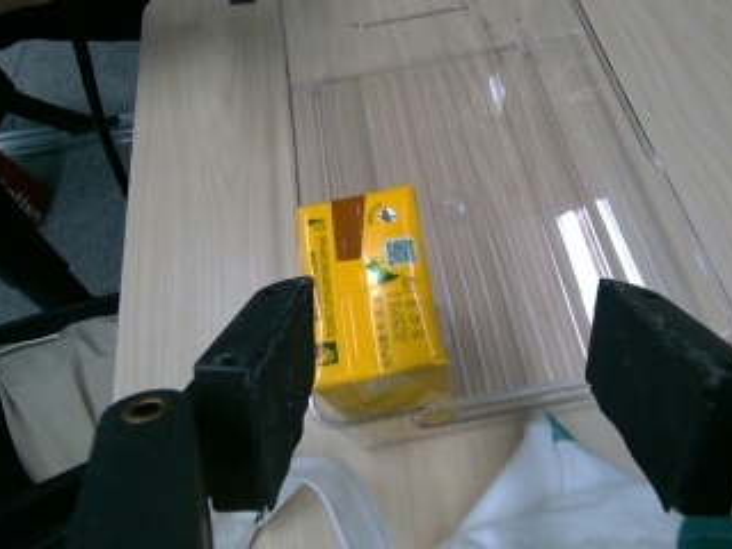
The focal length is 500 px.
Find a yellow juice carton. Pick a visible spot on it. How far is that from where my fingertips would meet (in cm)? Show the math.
Where the fingertips would meet: at (443, 303), depth ~ 11.2 cm
Yellow juice carton: at (383, 360), depth ~ 14.3 cm
Ahead = object depth - fingertip depth = 14.3 - 11.2 = 3.1 cm
Right of the fingertips ~ -1.5 cm
Down from the fingertips ~ 1.8 cm
Total distance = sqrt(ahead**2 + right**2 + down**2) = sqrt(3.1**2 + (-1.5)**2 + 1.8**2) = 3.9 cm
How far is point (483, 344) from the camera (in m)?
0.259
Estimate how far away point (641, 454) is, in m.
0.081
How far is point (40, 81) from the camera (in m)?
1.313
